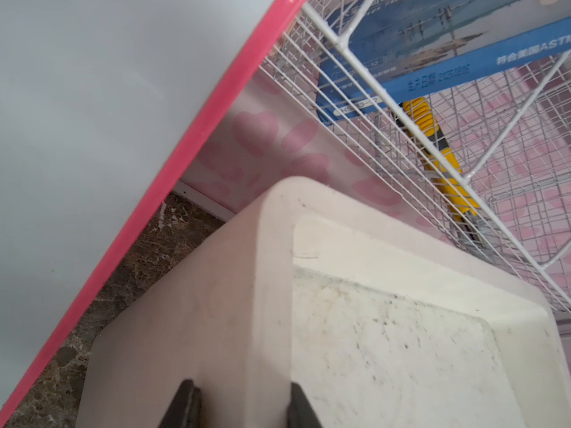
1. How far back from the lens is the surface at x=41, y=279? I need it in millimeters.
98
2. Depth-wise, which is further back, the surface at x=124, y=128 or the surface at x=214, y=194?
surface at x=214, y=194
3. Using depth, how far is the surface at x=214, y=194 from the surface at x=7, y=356? I need it in millimeters.
335
